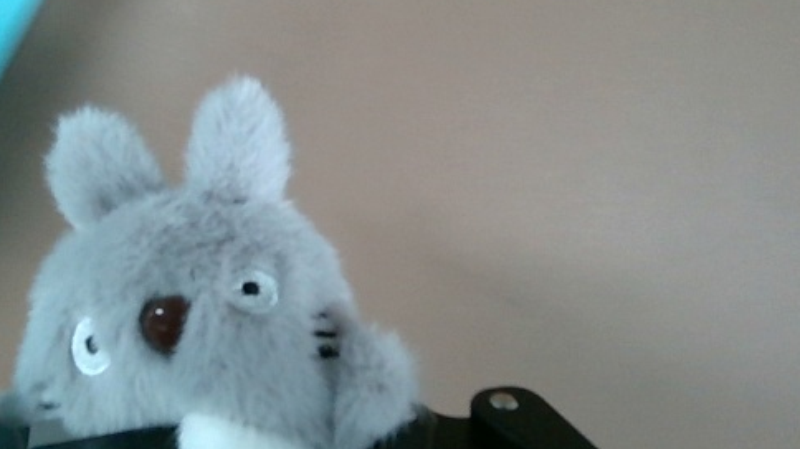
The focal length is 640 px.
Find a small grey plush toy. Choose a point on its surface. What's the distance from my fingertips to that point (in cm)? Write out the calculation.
Where the fingertips would meet: at (279, 386), depth ≈ 16.4 cm
Small grey plush toy: at (194, 309), depth ≈ 10.6 cm
Forward = object depth − fingertip depth = 10.6 − 16.4 = -5.8 cm
Right of the fingertips ≈ -1.0 cm
Down from the fingertips ≈ -3.5 cm
Straight-line distance = √(forward² + right² + down²) = √((-5.8)² + (-1.0)² + (-3.5)²) = 6.8 cm
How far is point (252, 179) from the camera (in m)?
0.13
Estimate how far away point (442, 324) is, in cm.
37.9
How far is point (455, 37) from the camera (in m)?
0.38
